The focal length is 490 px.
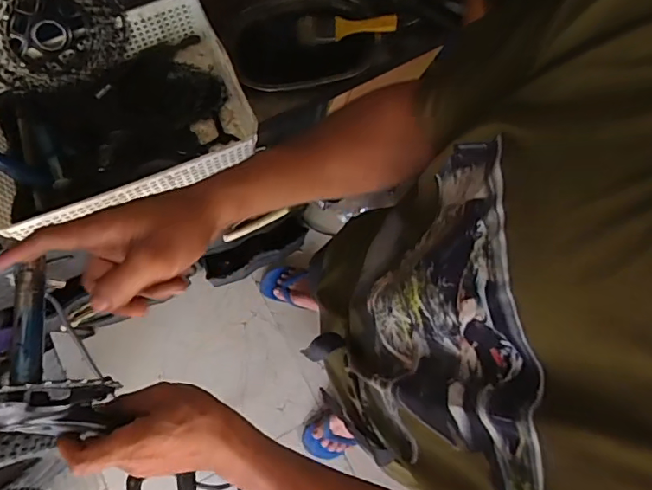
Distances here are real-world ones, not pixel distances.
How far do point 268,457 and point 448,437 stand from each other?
16.7cm

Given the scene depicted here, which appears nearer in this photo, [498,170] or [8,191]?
[498,170]

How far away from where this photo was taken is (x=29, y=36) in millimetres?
550

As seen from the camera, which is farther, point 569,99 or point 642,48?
point 569,99

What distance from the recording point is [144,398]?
16.90 inches

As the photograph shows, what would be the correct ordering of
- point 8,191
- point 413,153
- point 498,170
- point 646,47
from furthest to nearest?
point 8,191 > point 413,153 > point 498,170 > point 646,47

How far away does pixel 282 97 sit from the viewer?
2.185ft

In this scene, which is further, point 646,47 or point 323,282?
point 323,282

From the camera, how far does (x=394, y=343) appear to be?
1.350 ft

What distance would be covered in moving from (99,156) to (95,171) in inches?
0.91

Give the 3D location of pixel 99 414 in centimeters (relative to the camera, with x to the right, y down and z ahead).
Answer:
(-18.6, 13.6, 39.2)

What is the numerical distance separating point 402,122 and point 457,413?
0.225m

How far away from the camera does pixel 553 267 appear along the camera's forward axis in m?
0.251

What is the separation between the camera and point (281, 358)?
1437 millimetres

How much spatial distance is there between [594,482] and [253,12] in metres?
0.666

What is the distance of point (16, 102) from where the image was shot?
2.002 feet

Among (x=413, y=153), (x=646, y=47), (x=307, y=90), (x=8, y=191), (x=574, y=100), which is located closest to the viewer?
(x=646, y=47)

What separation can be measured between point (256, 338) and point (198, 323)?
171 millimetres

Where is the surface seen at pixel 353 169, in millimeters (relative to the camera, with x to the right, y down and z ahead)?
(20, -67, 430)

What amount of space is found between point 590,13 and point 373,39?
0.483 m

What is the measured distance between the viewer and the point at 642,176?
0.227 metres

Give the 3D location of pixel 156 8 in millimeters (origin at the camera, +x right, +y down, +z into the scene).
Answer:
(-227, -317, 601)

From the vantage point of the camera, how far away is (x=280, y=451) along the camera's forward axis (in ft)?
1.450
